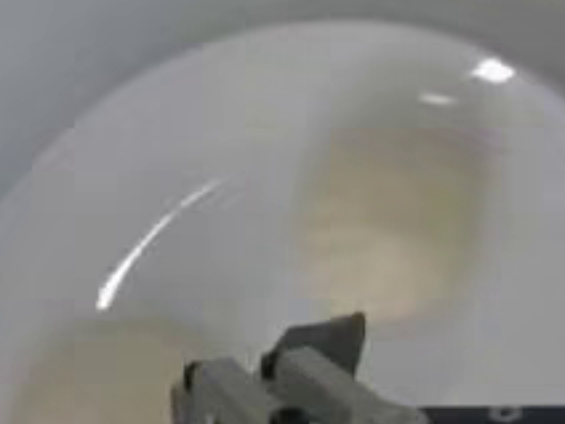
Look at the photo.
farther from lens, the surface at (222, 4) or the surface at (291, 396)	surface at (222, 4)
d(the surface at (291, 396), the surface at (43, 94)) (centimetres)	24.7
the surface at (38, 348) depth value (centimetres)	38.8
